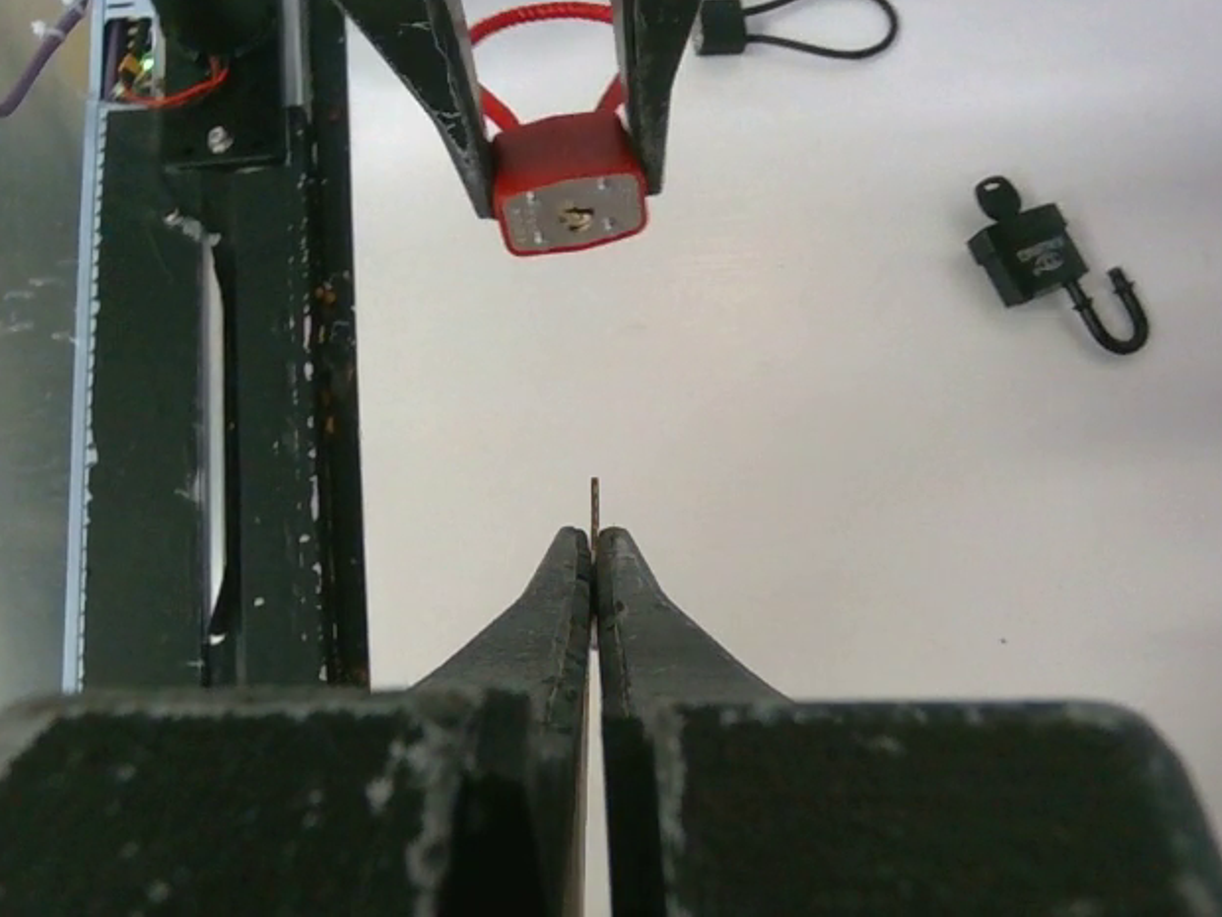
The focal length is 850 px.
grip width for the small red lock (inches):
1.3
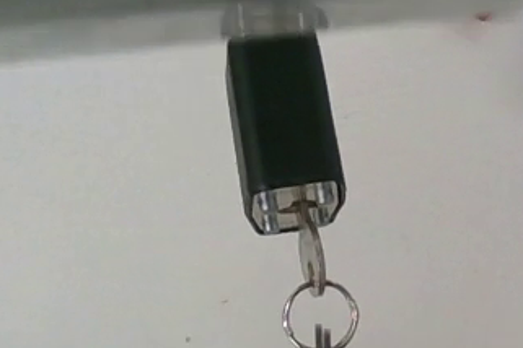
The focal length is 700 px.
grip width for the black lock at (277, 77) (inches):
0.7
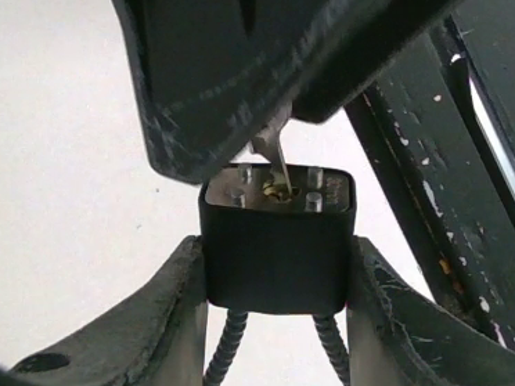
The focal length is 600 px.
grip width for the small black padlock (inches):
1.3
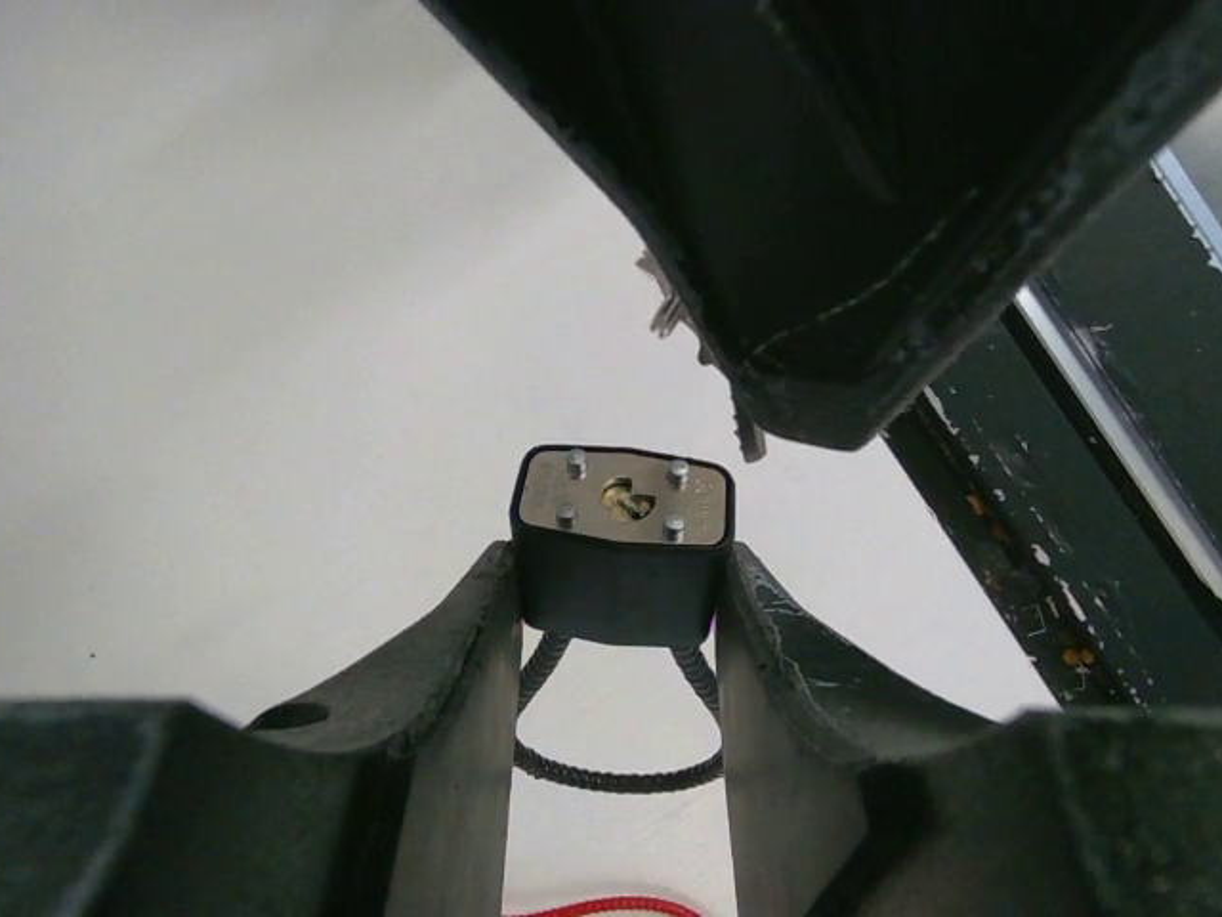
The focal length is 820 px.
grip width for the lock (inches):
1.3
